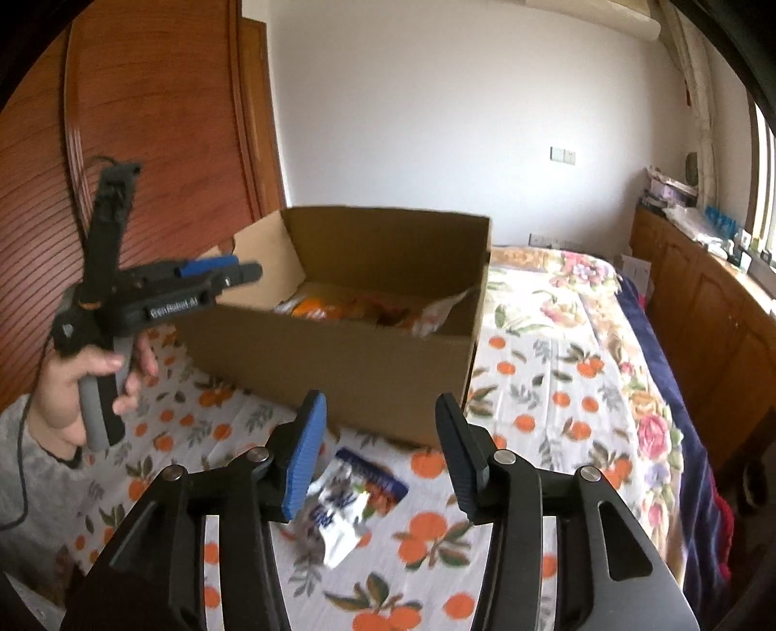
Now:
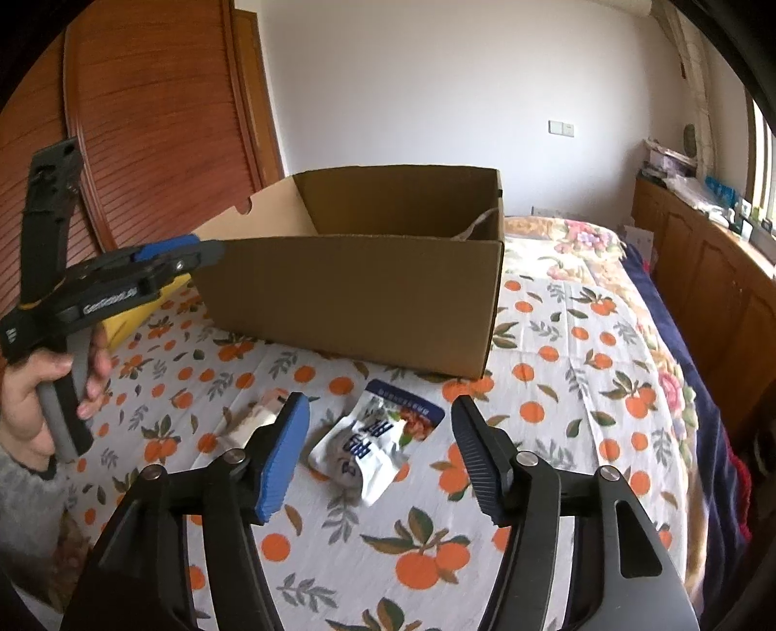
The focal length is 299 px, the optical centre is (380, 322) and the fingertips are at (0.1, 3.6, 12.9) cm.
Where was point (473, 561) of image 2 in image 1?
[424, 623]
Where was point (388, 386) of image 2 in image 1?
[356, 456]
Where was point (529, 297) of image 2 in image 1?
[513, 357]
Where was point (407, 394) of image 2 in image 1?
[374, 467]
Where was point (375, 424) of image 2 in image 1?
[340, 495]
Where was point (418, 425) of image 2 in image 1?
[382, 499]
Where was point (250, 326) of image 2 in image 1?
[229, 372]
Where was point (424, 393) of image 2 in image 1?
[392, 464]
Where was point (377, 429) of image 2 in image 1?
[341, 500]
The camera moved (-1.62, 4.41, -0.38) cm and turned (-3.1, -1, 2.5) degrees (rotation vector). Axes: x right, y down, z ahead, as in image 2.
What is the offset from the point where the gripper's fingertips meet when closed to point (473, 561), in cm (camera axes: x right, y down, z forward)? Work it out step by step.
In image 1: (424, 623)
Lens distortion: noticeable, but triangulation still works here
Corrected for the turn = (424, 623) rotated by (3.1, 1, -2.5) degrees = (439, 591)
Shift in x = 439 - 473 = -34 px
Pixels from centre = 439 - 380 = 59 px
Depth = (focal length * move right - pixels from centre * move ahead) / shift = (299 * (-1.62) - 59 * (-0.38)) / (-34) = (-484.38 - (-22.42)) / (-34) = -461.96 / (-34) = 13.6 cm
Right of the camera ~ 5.8 cm
Down from the camera ~ 15.0 cm
From the fingertips = (right, down, depth) - fingertips = (5.8, 15.0, 13.6) - (0.1, 3.6, 12.9) = (5.7, 11.4, 0.7) cm
Is that point where the fingertips would close? no
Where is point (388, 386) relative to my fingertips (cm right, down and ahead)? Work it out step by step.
In image 1: (356, 456)
Lens distortion: too large to triangulate
Depth ~ 22.5 cm
Right of the camera = (x - centre x) * depth / focal length = (388 - 380) * 22.5 / 299 = 0.6 cm
Down from the camera = (y - centre y) * depth / focal length = (386 - 322) * 22.5 / 299 = 4.8 cm
From the fingertips = (right, down, depth) - fingertips = (0.6, 4.8, 22.5) - (0.1, 3.6, 12.9) = (0.5, 1.2, 9.6) cm
Is that point where the fingertips would close? no
